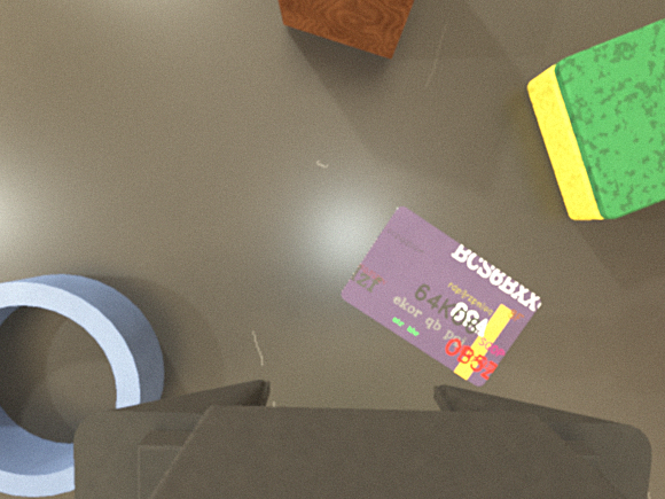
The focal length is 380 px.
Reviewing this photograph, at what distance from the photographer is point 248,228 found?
0.182 m

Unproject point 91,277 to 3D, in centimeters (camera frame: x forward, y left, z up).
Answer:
(18.3, 11.7, -1.3)

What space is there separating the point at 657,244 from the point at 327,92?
0.178 m

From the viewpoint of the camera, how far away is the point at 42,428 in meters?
0.188

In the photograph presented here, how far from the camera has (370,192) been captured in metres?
0.181

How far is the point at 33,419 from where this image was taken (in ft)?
0.615

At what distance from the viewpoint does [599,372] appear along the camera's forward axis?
189 mm

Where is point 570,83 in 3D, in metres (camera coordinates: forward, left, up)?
(0.152, -0.096, 0.067)

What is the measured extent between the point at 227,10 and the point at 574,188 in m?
0.178

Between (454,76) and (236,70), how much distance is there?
0.335ft

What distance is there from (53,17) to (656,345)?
0.330 m

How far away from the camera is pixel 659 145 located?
6.07 inches

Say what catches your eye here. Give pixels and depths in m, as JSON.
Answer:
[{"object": "sponge", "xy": [626, 118], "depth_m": 0.153}, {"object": "card", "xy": [440, 296], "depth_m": 0.184}]

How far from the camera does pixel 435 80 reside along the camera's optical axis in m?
0.178

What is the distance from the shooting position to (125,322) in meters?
0.168
